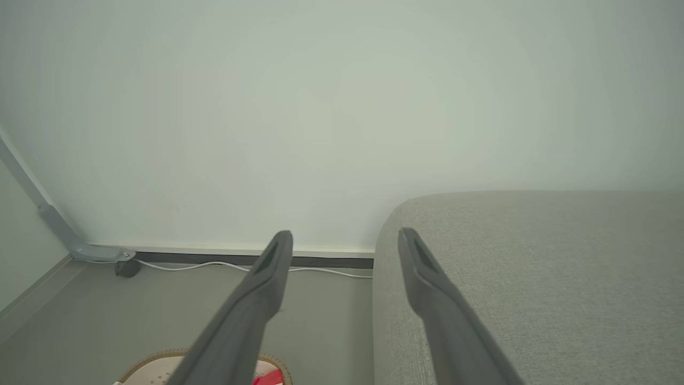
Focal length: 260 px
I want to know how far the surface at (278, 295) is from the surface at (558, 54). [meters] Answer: 0.619 meters.
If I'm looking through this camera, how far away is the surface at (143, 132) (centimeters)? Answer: 60.5 centimeters.
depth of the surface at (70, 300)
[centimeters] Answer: 74.5 centimeters.
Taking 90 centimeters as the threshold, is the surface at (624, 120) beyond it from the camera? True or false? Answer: False.
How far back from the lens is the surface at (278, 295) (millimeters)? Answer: 85 millimeters.
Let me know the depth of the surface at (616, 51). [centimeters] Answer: 42.5 centimeters.
